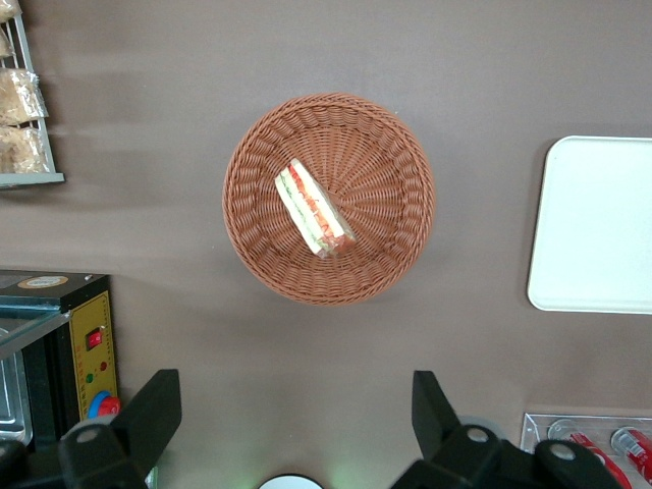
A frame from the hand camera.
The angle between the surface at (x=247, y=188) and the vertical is 34°.
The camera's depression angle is 78°.
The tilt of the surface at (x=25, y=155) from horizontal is 17°.
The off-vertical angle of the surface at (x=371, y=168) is 86°.
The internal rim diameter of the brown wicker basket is 27cm.
